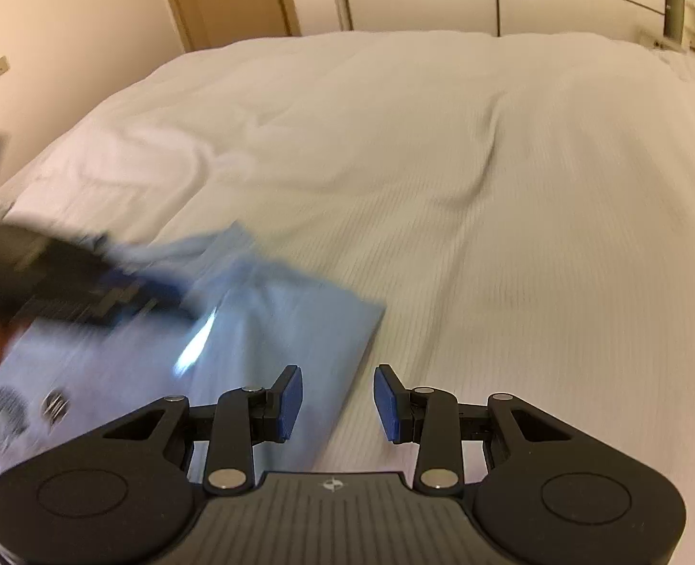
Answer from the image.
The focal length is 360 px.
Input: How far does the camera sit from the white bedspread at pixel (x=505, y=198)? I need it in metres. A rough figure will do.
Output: 0.25 metres from the camera.
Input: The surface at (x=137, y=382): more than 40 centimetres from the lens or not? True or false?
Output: False
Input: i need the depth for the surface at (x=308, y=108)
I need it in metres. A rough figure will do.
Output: 0.44 metres, roughly.
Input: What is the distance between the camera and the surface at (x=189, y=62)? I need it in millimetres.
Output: I'd estimate 808 millimetres.
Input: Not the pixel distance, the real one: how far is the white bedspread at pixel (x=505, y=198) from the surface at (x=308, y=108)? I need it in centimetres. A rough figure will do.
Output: I'd say 31 centimetres.
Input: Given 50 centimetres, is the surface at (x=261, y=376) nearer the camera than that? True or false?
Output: True
